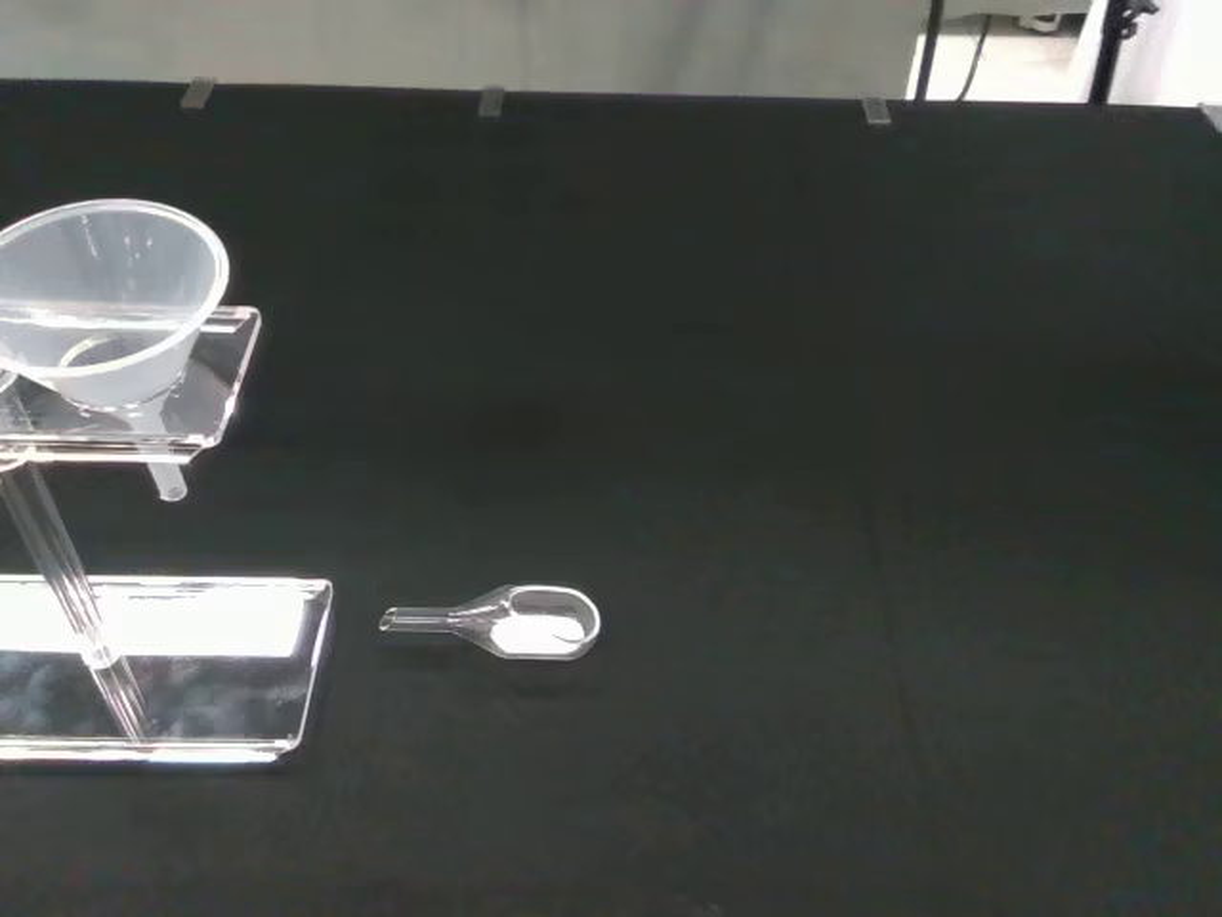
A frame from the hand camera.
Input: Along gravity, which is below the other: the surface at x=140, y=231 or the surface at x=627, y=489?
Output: The surface at x=627, y=489.
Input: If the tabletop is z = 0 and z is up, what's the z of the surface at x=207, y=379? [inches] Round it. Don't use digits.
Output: Seven inches.
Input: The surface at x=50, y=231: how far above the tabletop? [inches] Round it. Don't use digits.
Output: Eight inches.
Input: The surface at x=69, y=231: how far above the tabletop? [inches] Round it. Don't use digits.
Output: Eight inches.
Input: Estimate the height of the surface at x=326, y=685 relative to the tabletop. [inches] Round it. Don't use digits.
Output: Zero inches.
